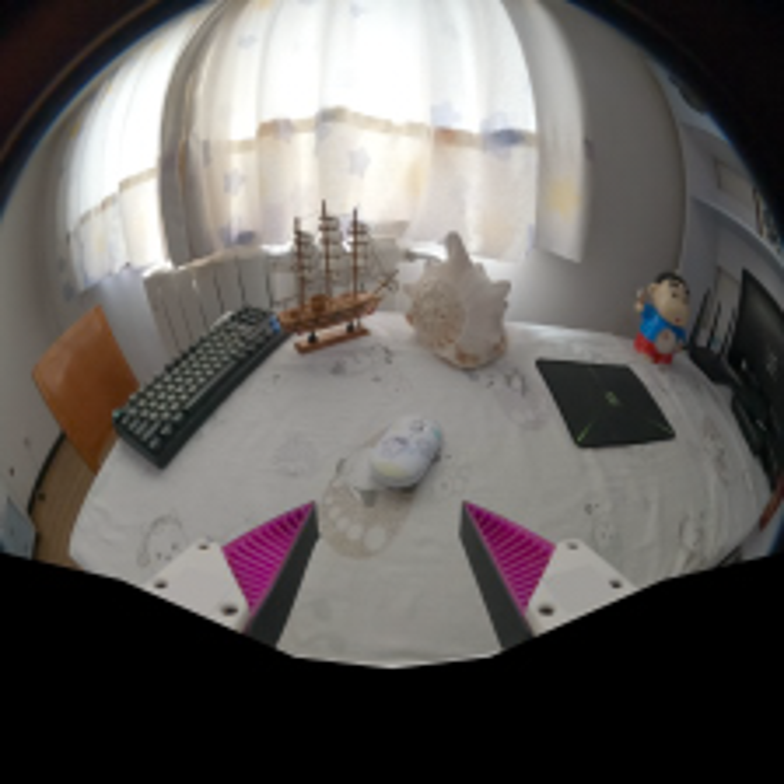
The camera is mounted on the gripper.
From the image, the width of the white mouse is estimated at 59 mm.
